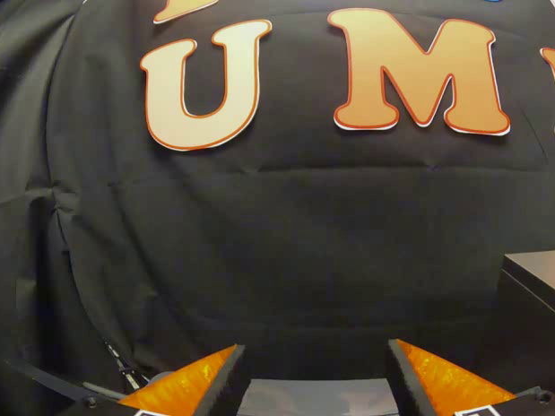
**Question:** am i right that the spot at pixel <161, 128> is further from camera than the spot at pixel <453, 77>
Return a boolean.
**Answer:** true

**Question:** In this picture, how far from the camera is the spot at pixel <257, 281> in inches? Digits only.
**Answer:** 23.9

**Question:** Can you tell how far the spot at pixel <497, 144> is from the camera in inches? Digits only.
**Answer:** 17.6

**Question:** How far off is the spot at pixel <439, 108> from whoever took this picture in inches? Digits only.
**Answer:** 18.1

**Question:** What's the camera depth reading for the spot at pixel <167, 53> in inches? Digits only.
**Answer:** 21.9

**Question:** What depth does the camera see the spot at pixel <361, 32> at in inches? Digits only.
**Answer:** 18.0

**Question:** how far the spot at pixel <439, 108> from the spot at pixel <361, 32>
Answer in inches. Digits only.
**Answer:** 9.0

